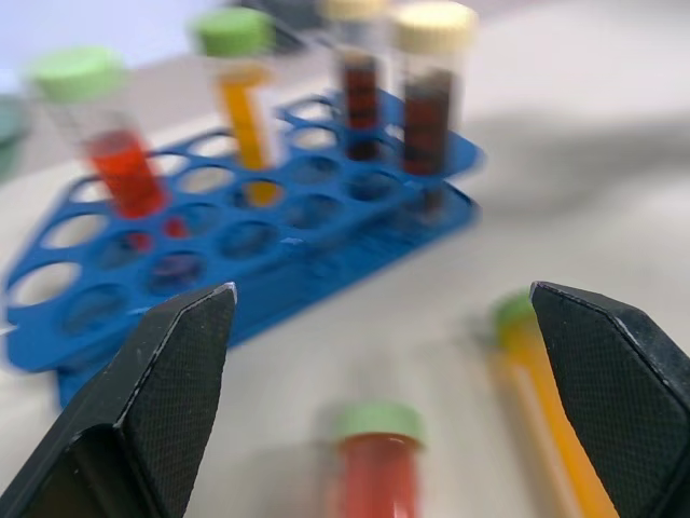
Operator: depth check: the spot at column 240, row 261 vs the spot at column 406, row 244, which is farther
Robot: spot at column 406, row 244
Operator: Which is the closer of the two, the spot at column 322, row 231 or the spot at column 487, row 229?
Robot: spot at column 322, row 231
Operator: Find the distance between the spot at column 136, row 226 and the camera. I need it in millimeters. Number only.
Robot: 207
Operator: Distance of the spot at column 487, row 229 relative to the spot at column 240, row 261 (millimeters)? Number only.
Robot: 139
Operator: Is the distance from the camera to the spot at column 402, row 144 greater than the distance to the spot at column 366, row 379? Answer yes or no.
Robot: yes
